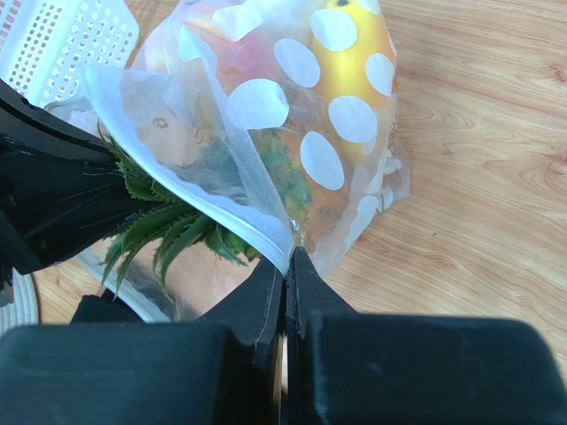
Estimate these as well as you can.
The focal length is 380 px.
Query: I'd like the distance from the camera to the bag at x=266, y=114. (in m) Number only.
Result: 0.162
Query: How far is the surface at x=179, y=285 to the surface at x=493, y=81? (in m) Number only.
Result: 0.322
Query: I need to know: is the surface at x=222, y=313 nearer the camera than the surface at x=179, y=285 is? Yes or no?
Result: Yes
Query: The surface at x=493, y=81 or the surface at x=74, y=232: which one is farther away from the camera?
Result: surface at x=493, y=81
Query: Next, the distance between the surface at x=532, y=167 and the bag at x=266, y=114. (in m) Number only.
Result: 0.221
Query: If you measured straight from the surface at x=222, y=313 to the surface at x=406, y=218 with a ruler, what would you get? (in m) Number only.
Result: 0.245
